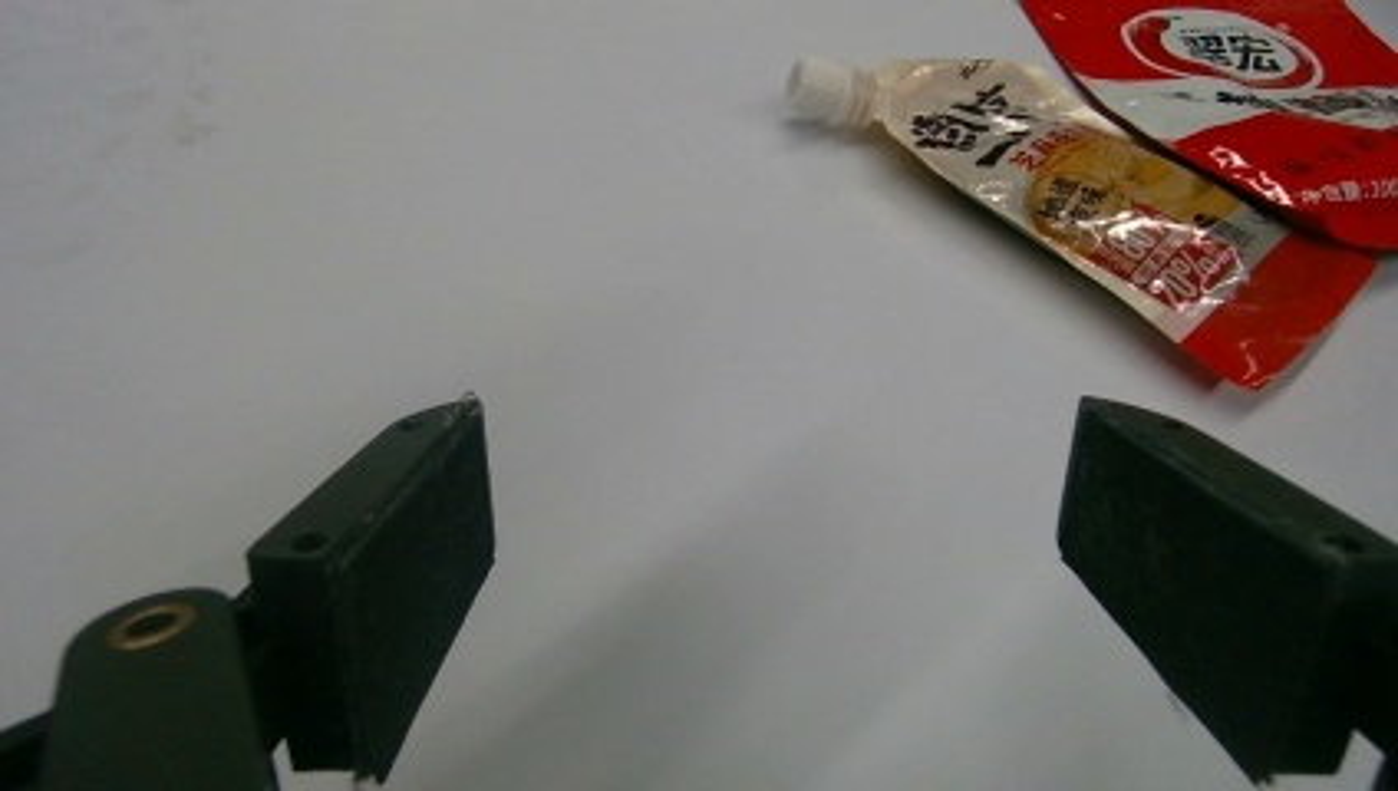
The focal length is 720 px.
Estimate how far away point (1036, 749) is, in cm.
13.2
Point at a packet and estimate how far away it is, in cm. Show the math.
Position in the image: (1241, 288)
Edge pixels: (860, 70), (1320, 330)
Apparent size = sqrt((1320 - 860)^2 + (330 - 70)^2) = 528 px
Real size: about 15.0 cm
Depth = focal length * real size / apparent size = 720 * 15.0 / 528 = 20.5 cm
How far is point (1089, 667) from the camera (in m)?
0.141
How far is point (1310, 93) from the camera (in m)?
0.285
